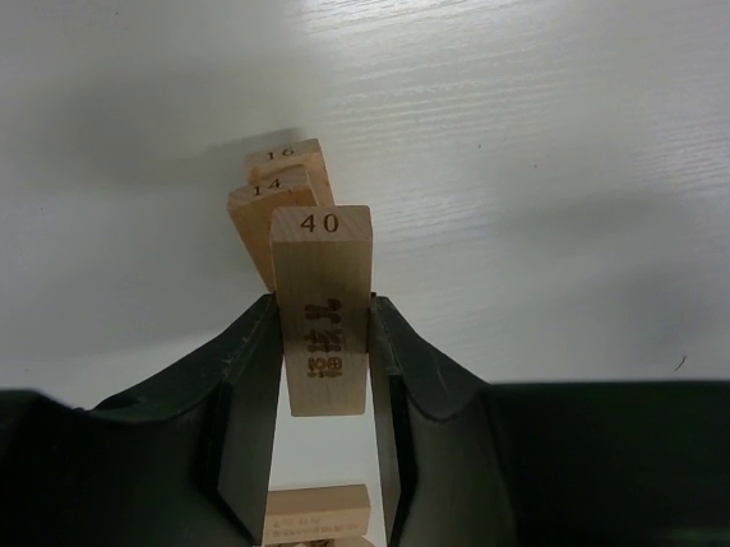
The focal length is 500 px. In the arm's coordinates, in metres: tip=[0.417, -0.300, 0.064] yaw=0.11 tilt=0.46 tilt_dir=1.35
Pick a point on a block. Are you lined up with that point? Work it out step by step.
Block: at (320, 244)
Going straight down, the gripper lands at: (324, 303)
Gap right in the image ≈ -0.003 m
Gap up in the image ≈ 0.028 m
Image right, in the arm's axes = (cos(yaw), sin(yaw)) = (cos(0.11), sin(0.11)) = (0.994, 0.110)
Image up, in the arm's axes = (-sin(yaw), cos(yaw)) = (-0.110, 0.994)
Move = gap right × image right + gap up × image up = -0.003 × (0.994, 0.110) + 0.028 × (-0.110, 0.994) = (-0.006, 0.028) m
New position = tip + move = (0.417, -0.300) + (-0.006, 0.028) = (0.411, -0.272) m
Length of the move = √((-0.006)² + 0.028²) = 0.029 m
Lined up (within 0.02 m)? 0.029 ≥ 0.02, so no
